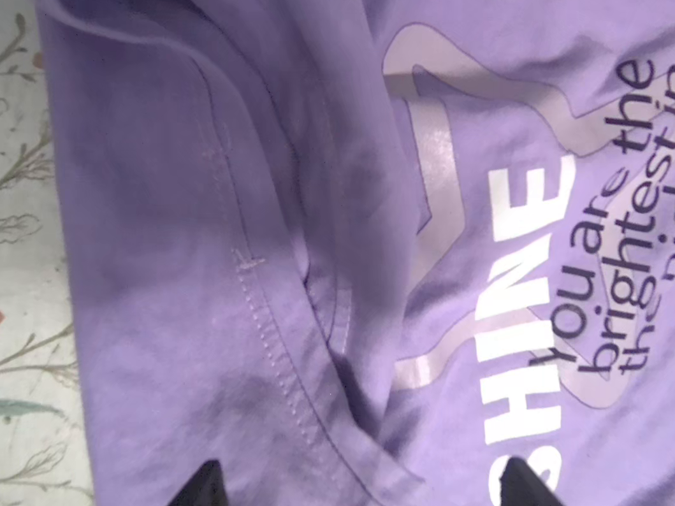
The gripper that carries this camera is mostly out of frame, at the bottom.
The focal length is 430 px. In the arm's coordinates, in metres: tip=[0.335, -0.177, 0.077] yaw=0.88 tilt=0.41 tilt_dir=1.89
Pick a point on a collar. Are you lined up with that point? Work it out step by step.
Collar: pixel (279, 333)
Spot straight below the gripper: (324, 386)
Offset right in the image ~ -0.014 m
Offset up in the image ~ 0.015 m
Image right, in the arm's axes = (cos(yaw), sin(yaw)) = (cos(0.88), sin(0.88)) = (0.637, 0.771)
Image up, in the arm's axes = (-sin(yaw), cos(yaw)) = (-0.771, 0.637)
Move = offset right * image right + offset up * image up = -0.014 * (0.637, 0.771) + 0.015 * (-0.771, 0.637) = (-0.020, -0.001) m
Target = tip + move = (0.335, -0.177) + (-0.020, -0.001) = (0.315, -0.178) m
Distance to move = sqrt((-0.020)**2 + (-0.001)**2) = 0.02002 m
Lined up (within 0.02 m)? 0.02002 >= 0.02, so no
